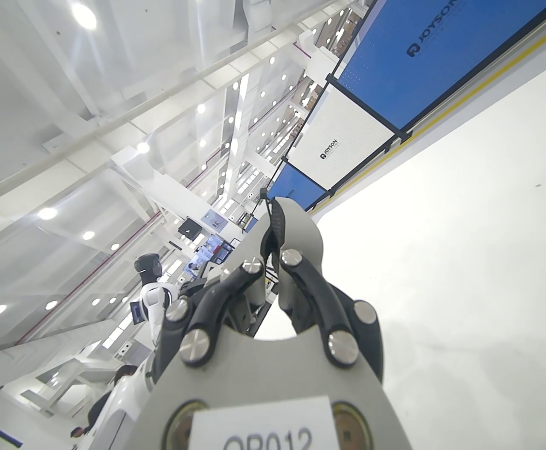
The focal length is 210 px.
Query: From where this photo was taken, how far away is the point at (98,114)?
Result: around 163.5 in
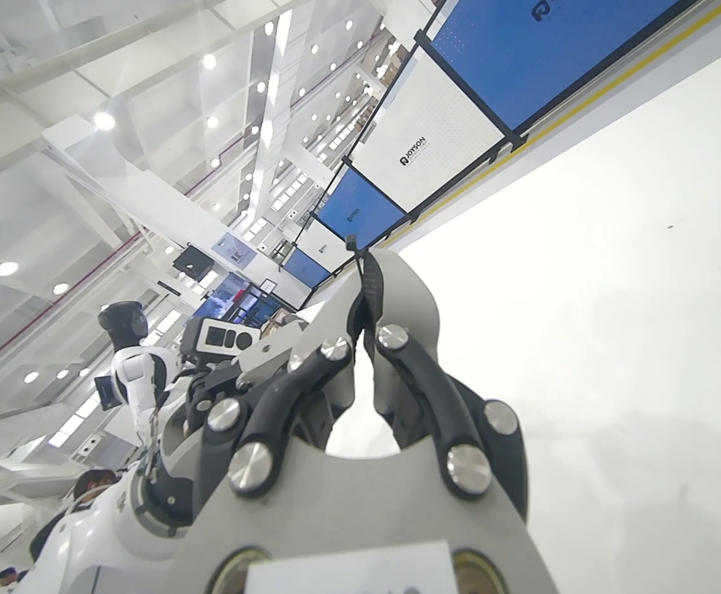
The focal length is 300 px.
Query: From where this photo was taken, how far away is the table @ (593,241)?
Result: around 9.9 in
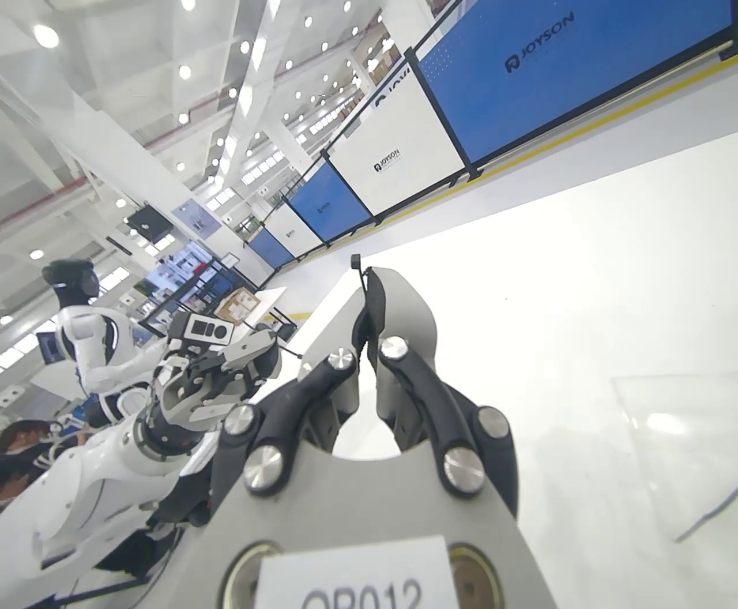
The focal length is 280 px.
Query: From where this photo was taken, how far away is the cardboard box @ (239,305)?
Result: around 69.5 in
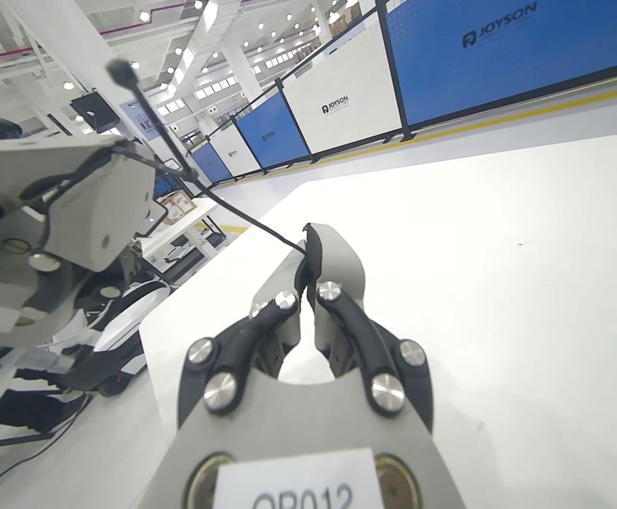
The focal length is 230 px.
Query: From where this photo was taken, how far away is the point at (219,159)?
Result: around 169.8 in
